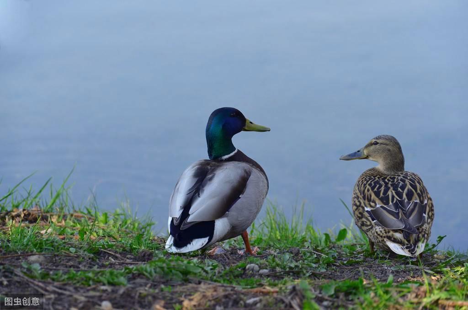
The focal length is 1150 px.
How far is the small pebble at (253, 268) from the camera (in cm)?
912.5
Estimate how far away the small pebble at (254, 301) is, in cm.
711.7
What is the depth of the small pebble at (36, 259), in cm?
878.9
